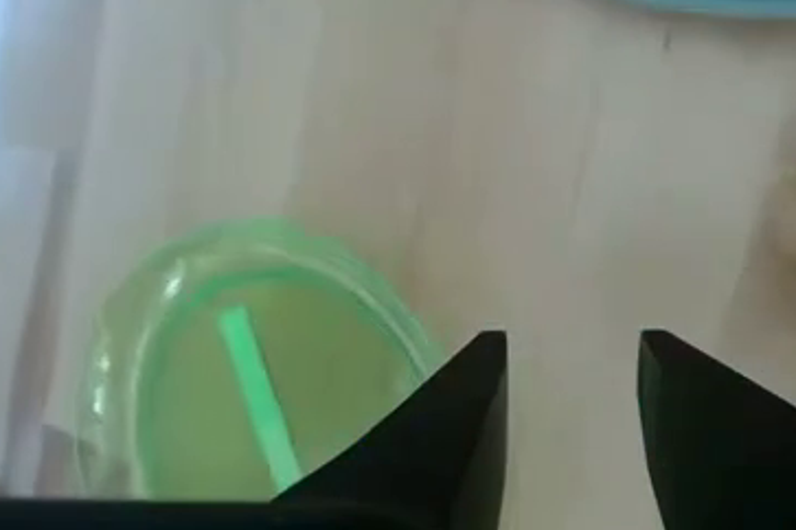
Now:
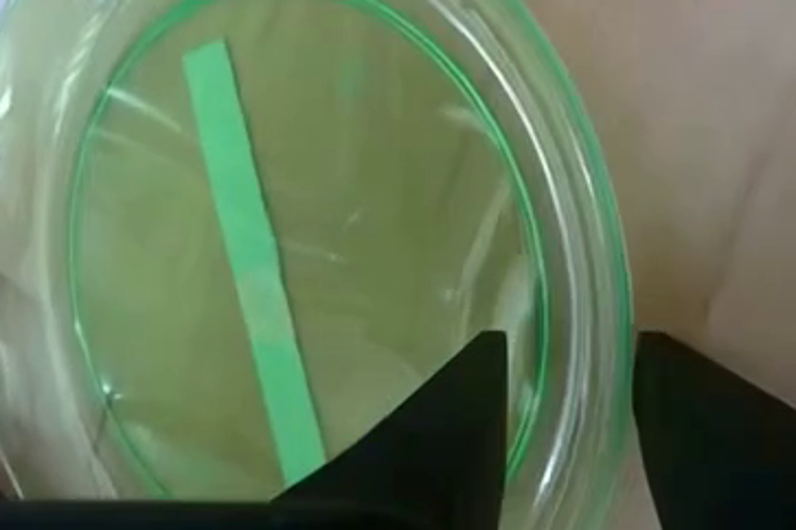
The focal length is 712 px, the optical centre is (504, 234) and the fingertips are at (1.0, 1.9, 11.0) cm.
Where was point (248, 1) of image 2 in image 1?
[257, 285]
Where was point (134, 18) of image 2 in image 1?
[186, 300]
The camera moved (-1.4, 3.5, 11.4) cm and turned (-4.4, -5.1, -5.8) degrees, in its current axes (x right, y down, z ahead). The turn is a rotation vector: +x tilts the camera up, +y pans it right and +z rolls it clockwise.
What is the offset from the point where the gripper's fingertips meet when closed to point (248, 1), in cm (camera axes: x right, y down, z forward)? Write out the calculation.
Same point in image 1: (257, 285)
Lens distortion: small
Without the rotation = (257, 285) rotated by (4.4, 5.1, 5.8) degrees = (325, 208)
Parallax in y = 208 - 1 = 207 px
Pixels from centre = 208 - 234 = -26 px
Depth = (focal length * move down - pixels from centre * move ahead) / parallax = (712 * 3.5 - (-26) * 11.4) / 207 = (2492 - (-296.4)) / 207 = 2788.4 / 207 = 13.5 cm
Right of the camera = (x - centre x) * depth / focal length = (248 - 504) * 13.5 / 712 = -4.9 cm
Down from the camera = (y - centre y) * depth / focal length = (1 - 234) * 13.5 / 712 = -4.4 cm
From the fingertips = (right, down, depth) - fingertips = (-4.9, -4.4, 13.5) - (1.0, 1.9, 11.0) = (-5.9, -6.3, 2.5) cm
Would closing now pinch that exact spot? no
